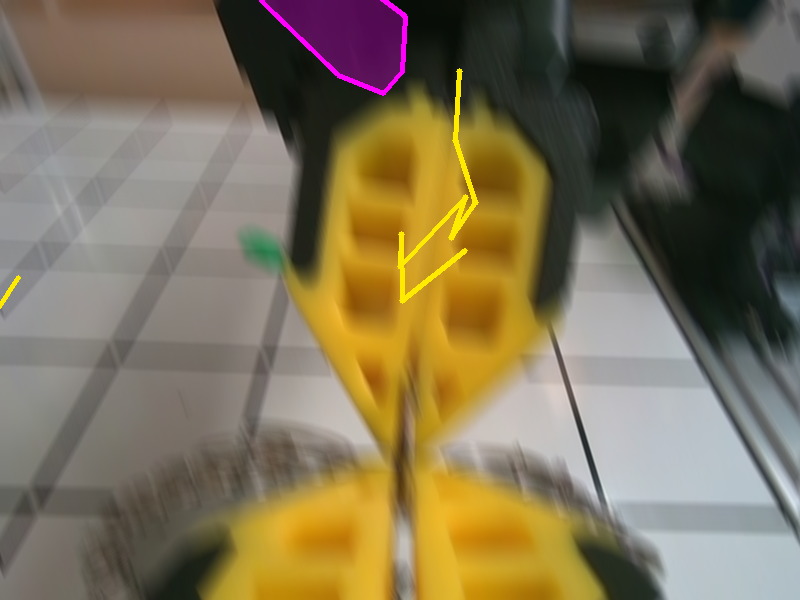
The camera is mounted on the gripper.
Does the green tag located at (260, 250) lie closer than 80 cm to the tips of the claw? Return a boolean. True
